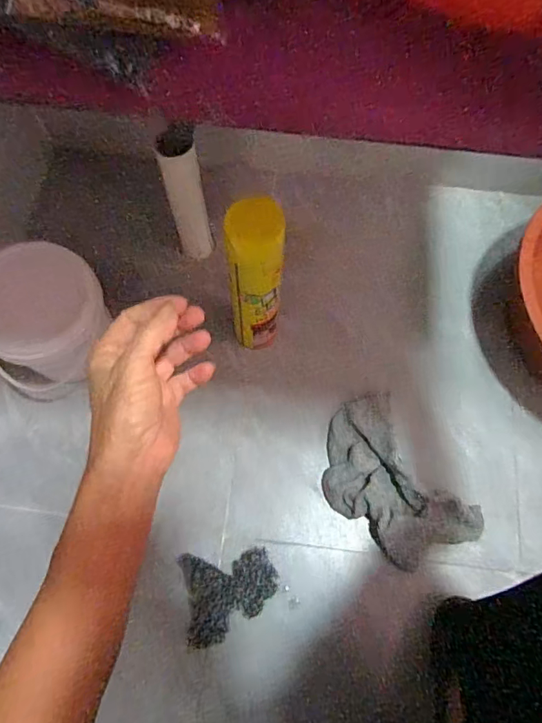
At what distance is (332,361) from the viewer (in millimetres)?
700

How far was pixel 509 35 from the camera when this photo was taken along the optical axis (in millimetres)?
337

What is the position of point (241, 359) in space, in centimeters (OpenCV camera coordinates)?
(-4.4, -0.3, 71.3)

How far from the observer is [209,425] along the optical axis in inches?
26.61

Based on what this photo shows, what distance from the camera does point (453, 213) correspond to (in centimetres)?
80.2

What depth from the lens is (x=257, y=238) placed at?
1.612ft

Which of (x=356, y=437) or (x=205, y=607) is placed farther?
(x=356, y=437)

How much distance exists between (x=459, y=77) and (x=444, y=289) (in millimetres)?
418

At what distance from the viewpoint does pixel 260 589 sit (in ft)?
1.893

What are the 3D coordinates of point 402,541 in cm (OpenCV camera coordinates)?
(16.9, 23.1, 60.7)

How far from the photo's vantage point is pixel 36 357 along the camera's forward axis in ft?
1.951

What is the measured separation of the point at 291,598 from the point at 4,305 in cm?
51.2

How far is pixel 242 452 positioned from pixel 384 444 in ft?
0.658

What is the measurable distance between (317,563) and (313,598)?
0.136ft

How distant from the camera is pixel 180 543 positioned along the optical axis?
62.6 cm

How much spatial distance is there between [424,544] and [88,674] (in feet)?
1.529

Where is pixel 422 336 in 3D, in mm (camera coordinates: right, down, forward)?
(231, -38, 719)

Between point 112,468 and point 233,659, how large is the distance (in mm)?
447

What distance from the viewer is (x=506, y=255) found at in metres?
0.770
